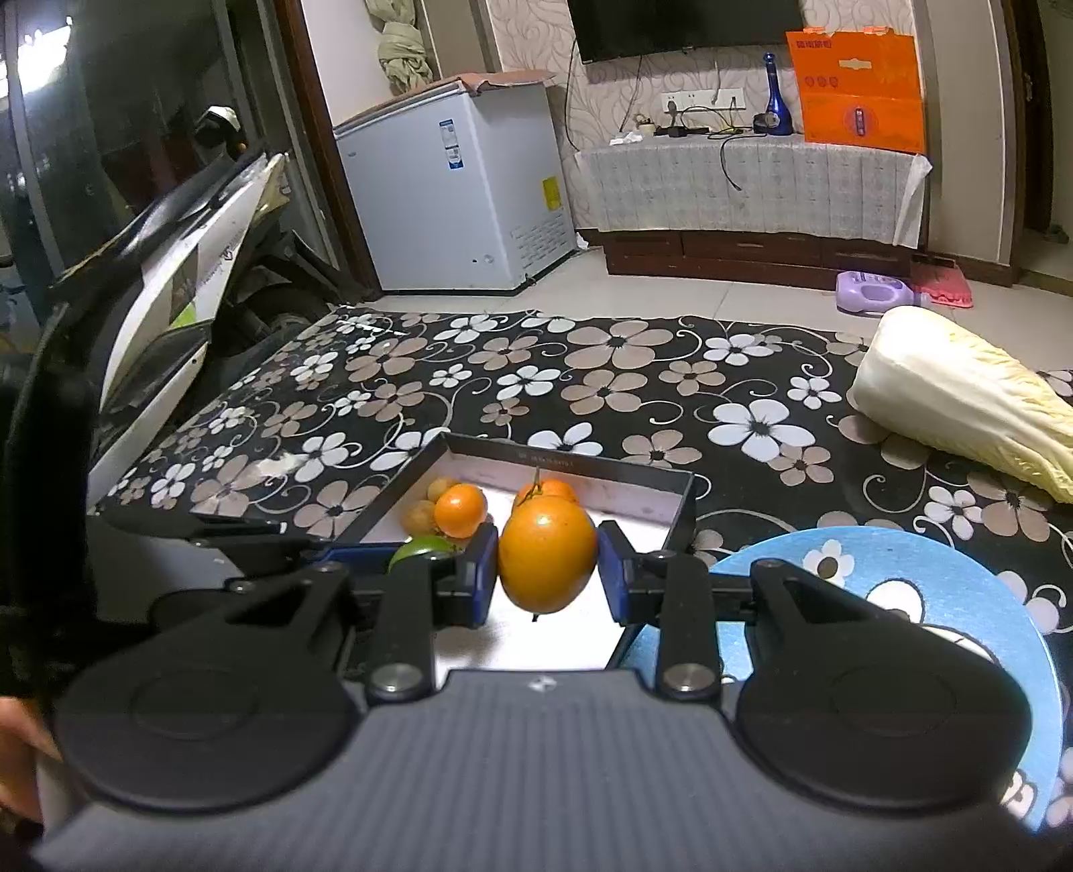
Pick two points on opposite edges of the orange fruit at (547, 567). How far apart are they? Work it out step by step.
Real size ≈ 3.3 cm
Opposite edges: (547, 496), (547, 613)
Size in the image = 613 - 496 = 117 px
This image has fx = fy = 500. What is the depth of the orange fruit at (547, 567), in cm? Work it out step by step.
Depth = focal length · real size / size in the image = 500 · 3.3 / 117 = 14.1 cm
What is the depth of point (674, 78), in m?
1.640
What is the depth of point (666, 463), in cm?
32.6
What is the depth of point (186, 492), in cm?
41.8
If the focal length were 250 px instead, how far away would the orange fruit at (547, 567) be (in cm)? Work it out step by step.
Depth = focal length · real size / size in the image = 250 · 3.3 / 117 = 7.1 cm
